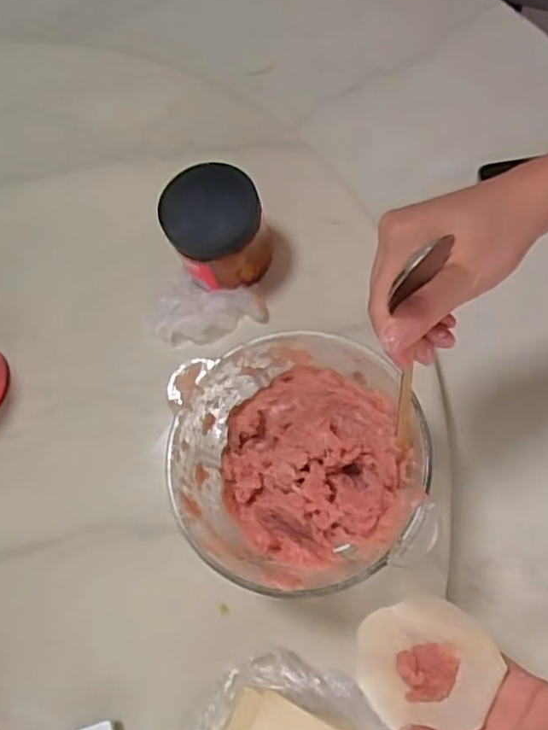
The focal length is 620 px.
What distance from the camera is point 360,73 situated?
0.679 metres

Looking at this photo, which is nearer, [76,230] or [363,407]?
[363,407]

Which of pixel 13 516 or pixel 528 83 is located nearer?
pixel 13 516

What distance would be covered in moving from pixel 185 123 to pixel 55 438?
1.117 feet

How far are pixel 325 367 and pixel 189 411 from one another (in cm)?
10.9

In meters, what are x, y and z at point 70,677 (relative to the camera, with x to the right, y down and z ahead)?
(-0.162, 0.249, 0.509)

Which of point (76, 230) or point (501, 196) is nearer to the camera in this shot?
point (501, 196)

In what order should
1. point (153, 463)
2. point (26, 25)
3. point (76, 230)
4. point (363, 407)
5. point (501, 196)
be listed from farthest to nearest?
point (26, 25)
point (76, 230)
point (153, 463)
point (363, 407)
point (501, 196)

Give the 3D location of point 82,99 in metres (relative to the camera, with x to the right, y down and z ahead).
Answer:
(-0.208, -0.289, 0.673)

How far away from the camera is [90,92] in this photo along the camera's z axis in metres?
0.675

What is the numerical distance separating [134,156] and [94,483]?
33.1cm

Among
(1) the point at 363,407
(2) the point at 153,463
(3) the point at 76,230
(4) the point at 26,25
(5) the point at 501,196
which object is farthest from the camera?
(4) the point at 26,25

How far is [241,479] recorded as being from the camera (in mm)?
484

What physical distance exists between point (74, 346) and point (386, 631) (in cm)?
38.5

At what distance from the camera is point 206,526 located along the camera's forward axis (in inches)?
16.80

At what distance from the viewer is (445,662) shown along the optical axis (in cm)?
35.2

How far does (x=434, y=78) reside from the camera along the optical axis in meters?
0.679

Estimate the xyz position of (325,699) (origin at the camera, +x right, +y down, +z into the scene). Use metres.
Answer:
(0.037, 0.235, 0.439)

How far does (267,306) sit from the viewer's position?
1.850ft

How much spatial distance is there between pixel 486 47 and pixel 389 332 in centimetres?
52.6

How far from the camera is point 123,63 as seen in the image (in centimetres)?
66.6

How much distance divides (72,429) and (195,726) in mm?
261

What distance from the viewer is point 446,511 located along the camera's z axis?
49.1cm
